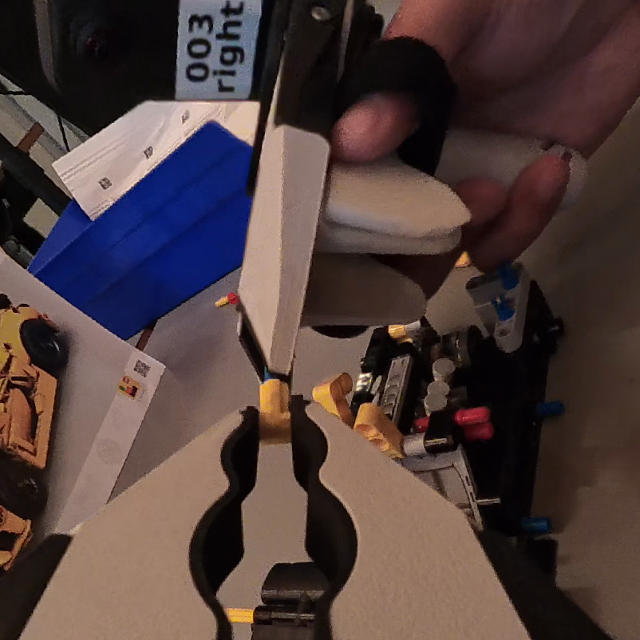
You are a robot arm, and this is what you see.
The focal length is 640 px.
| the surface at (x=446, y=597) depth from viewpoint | 3.1 inches |
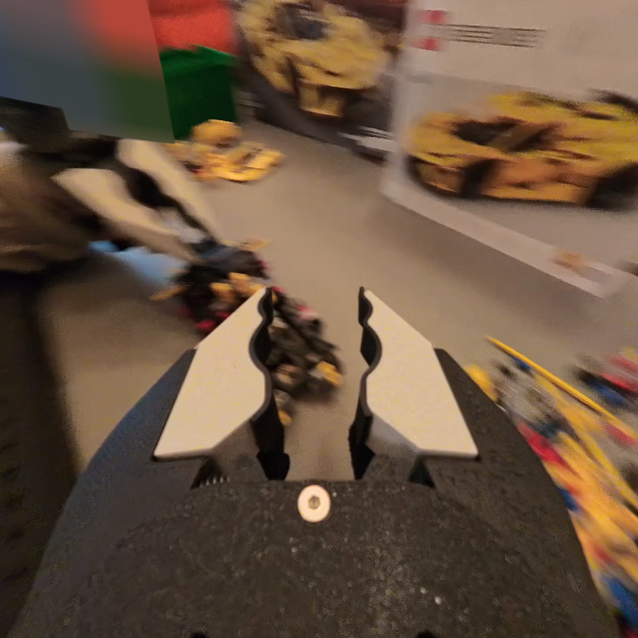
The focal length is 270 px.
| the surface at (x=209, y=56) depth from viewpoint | 23.1 inches |
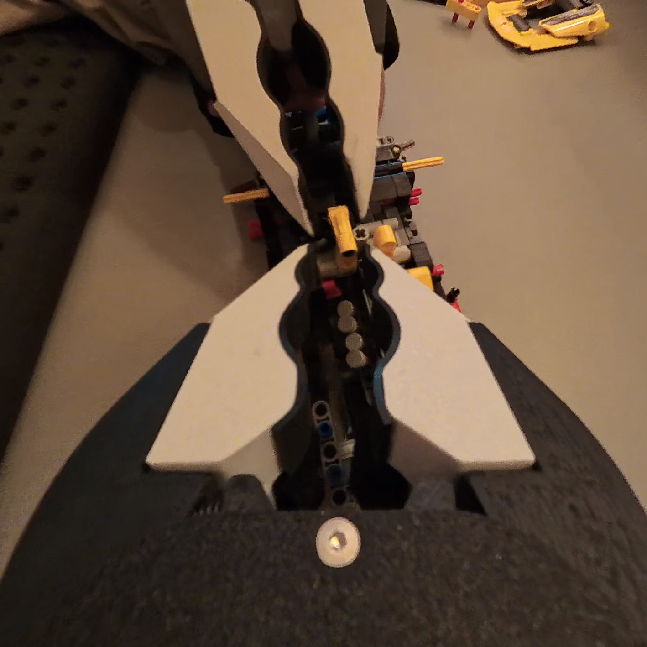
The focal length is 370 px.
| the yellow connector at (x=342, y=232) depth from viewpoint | 5.6 inches |
